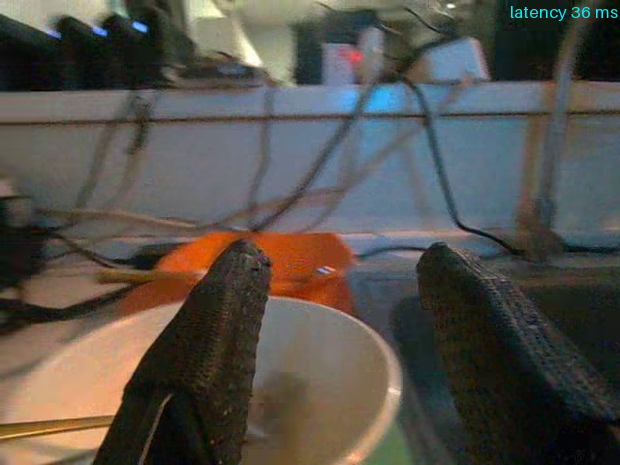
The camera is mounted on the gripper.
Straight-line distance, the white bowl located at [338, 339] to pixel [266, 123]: 347mm.
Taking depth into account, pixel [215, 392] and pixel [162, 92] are 500mm apart.
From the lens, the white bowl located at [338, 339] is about 224mm away.
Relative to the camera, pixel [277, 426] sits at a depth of 215mm.
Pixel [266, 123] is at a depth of 500mm.
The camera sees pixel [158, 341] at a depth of 68mm.
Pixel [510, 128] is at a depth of 500mm.
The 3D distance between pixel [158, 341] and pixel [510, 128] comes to 537mm.
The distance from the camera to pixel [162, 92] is 487mm.
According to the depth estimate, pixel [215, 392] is 60mm from the camera.
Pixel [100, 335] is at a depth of 219mm.
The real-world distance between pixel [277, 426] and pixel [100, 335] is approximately 110mm.
